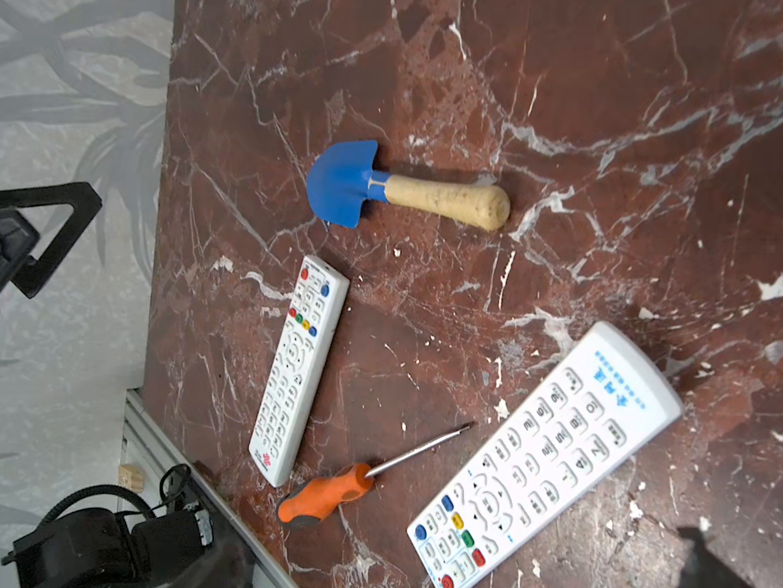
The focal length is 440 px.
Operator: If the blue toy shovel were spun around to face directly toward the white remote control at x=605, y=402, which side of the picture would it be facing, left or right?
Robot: right
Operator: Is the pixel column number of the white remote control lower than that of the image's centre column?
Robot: no
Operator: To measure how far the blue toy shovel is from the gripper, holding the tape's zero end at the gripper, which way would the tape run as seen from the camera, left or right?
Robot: left
